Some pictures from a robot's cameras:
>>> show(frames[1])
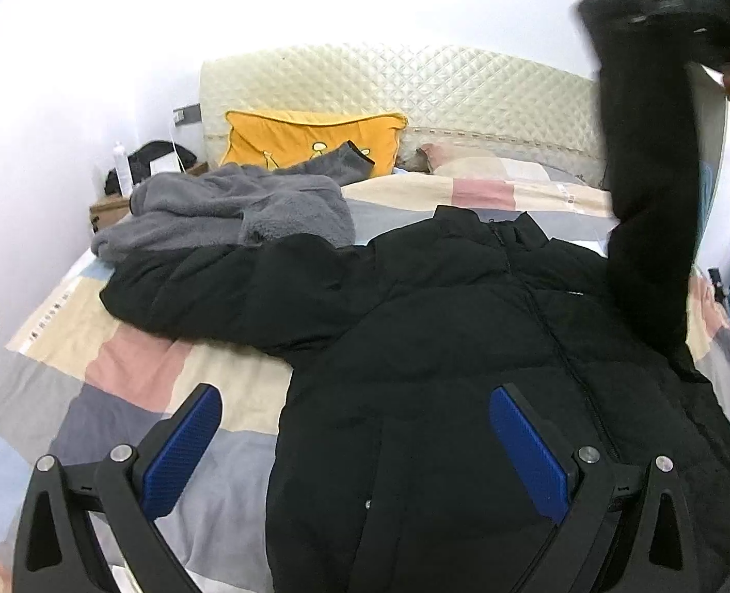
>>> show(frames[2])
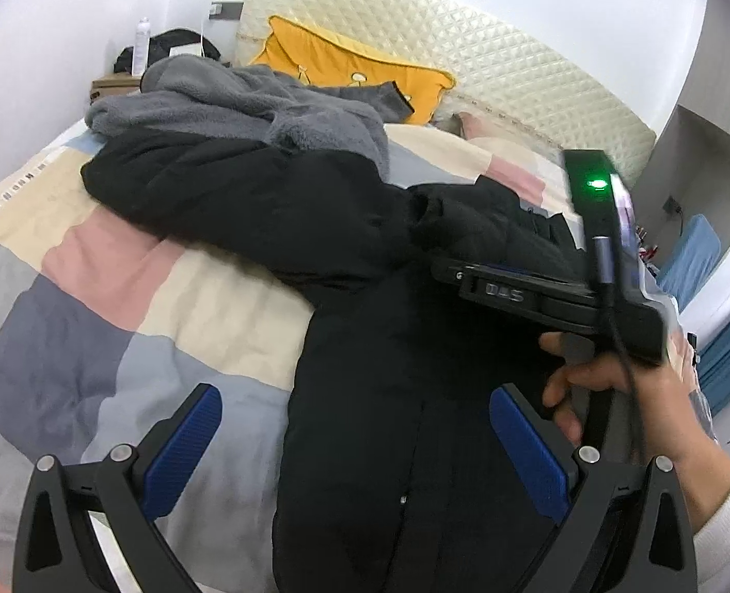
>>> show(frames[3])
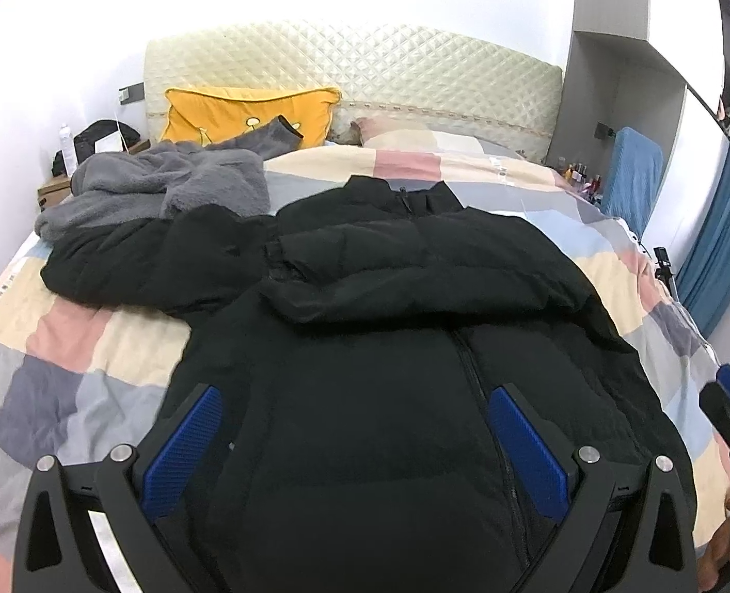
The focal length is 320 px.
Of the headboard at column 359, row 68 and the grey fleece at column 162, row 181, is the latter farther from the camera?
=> No
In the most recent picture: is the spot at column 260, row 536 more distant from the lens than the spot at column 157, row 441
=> Yes
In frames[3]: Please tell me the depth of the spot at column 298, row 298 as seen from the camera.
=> Roughly 322 millimetres
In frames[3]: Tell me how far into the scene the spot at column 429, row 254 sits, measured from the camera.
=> Roughly 355 millimetres
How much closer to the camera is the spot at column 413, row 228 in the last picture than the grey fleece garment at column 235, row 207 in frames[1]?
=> 191 millimetres
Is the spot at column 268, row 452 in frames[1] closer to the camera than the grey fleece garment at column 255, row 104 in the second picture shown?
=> Yes
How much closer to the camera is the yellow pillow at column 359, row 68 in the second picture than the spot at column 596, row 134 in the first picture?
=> 178 millimetres
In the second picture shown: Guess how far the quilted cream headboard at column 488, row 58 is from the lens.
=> Roughly 820 millimetres
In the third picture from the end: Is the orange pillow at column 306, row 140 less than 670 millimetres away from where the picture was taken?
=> No
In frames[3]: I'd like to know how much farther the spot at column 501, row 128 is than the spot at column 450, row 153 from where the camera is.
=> Roughly 234 millimetres
